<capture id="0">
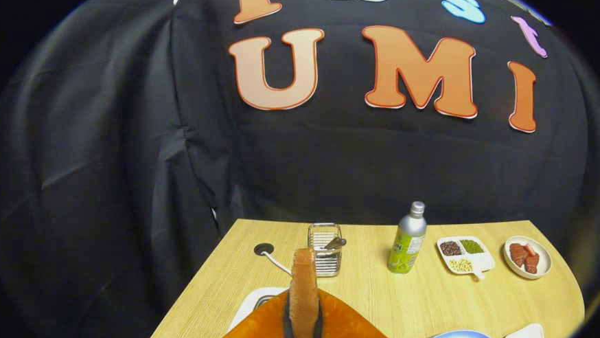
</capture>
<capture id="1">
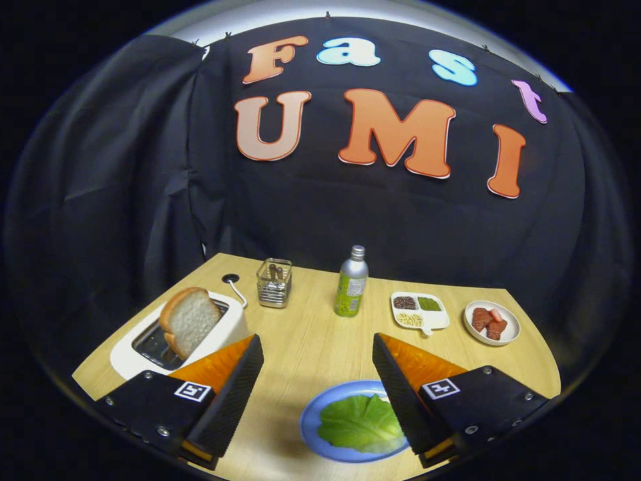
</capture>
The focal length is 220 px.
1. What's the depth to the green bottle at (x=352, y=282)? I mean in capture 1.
445 mm
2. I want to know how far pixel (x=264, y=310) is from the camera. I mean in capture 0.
95 mm
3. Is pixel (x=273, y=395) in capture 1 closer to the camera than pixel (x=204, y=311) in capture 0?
yes
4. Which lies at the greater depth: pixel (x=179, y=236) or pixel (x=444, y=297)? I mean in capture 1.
pixel (x=179, y=236)
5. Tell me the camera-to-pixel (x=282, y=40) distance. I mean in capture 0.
576 mm
